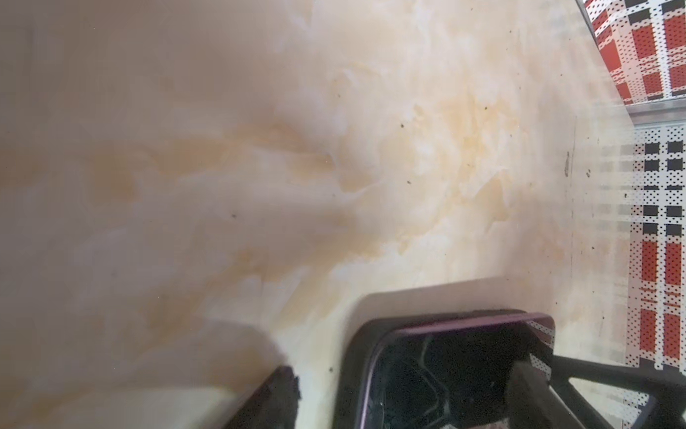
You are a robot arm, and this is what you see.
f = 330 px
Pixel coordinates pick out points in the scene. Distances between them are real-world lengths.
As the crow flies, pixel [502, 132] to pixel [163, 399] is 18.9 centimeters.
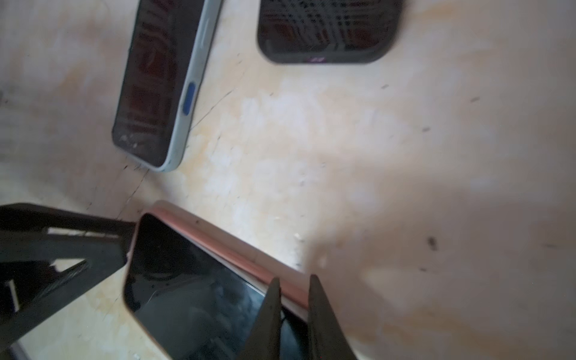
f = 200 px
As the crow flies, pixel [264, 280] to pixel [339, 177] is 6.8 centimeters.
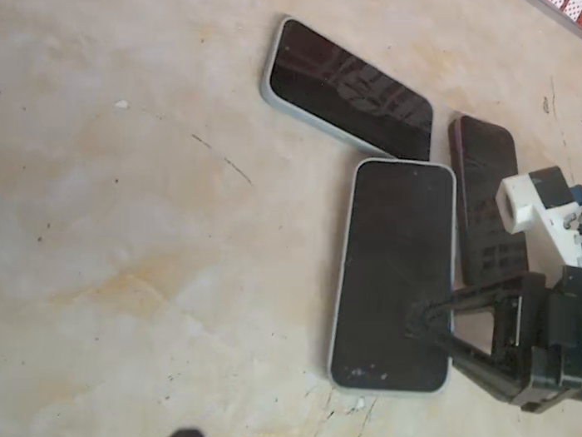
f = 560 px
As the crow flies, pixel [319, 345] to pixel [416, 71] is 25.1 centimeters.
